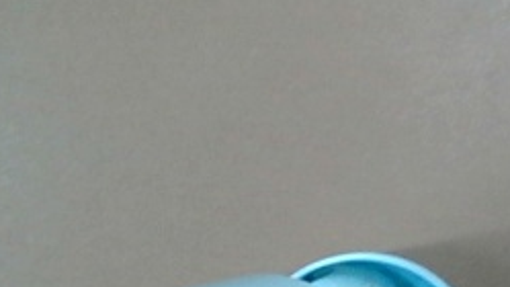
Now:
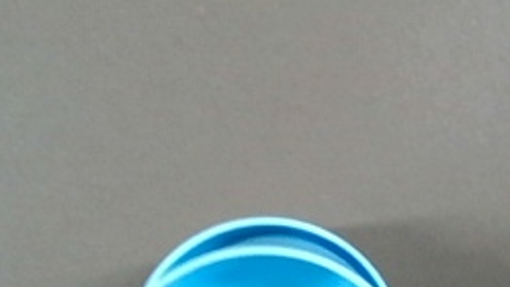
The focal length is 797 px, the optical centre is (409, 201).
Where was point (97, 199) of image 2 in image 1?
[165, 236]
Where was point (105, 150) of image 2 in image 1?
[170, 190]
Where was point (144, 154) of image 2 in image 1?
[206, 191]
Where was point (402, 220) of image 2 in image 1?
[449, 237]
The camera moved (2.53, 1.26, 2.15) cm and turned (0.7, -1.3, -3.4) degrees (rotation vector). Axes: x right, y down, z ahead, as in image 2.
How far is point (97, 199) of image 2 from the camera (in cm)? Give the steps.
Same point in image 1: (165, 236)
Lens distortion: small
Without the rotation = (165, 236) rotated by (-0.7, 1.3, 3.4) degrees = (183, 232)
Shift in x = 183 - 97 = 86 px
Pixels from centre = 183 - 409 = -226 px
Depth = (focal length · move right - pixels from centre · move ahead) / shift = (797 · 2.53 - (-226) · 2.15) / 86 = (2016.41 - (-485.9)) / 86 = 2502.31 / 86 = 29.1 cm
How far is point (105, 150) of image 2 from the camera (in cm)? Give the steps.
Same point in image 1: (170, 190)
Lens distortion: small
Without the rotation = (170, 190) rotated by (-0.7, 1.3, 3.4) degrees = (190, 186)
Shift in x = 190 - 105 = 85 px
Pixels from centre = 190 - 409 = -219 px
Depth = (focal length · move right - pixels from centre · move ahead) / shift = (797 · 2.53 - (-219) · 2.15) / 85 = (2016.41 - (-470.85)) / 85 = 2487.26 / 85 = 29.3 cm
